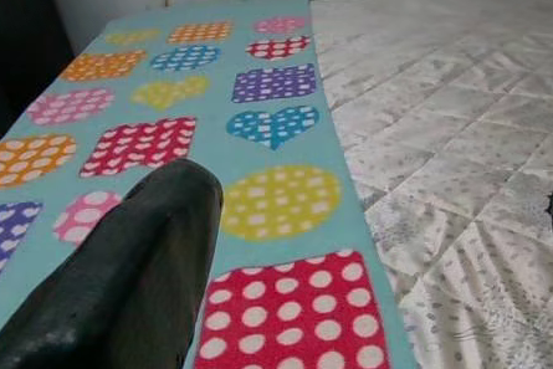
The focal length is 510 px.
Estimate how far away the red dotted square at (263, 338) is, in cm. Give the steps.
Actual span ≈ 13.3 cm
Endpoints: (198, 350), (381, 318)
Span in the image = √((381 - 198)² + (350 - 318)²) = 186 px
Distance from the camera = focal length · actual span / span in the image = 510 · 13.3 / 186 = 36.5 cm
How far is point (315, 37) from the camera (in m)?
1.000
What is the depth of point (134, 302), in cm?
6.2
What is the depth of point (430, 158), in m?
0.574
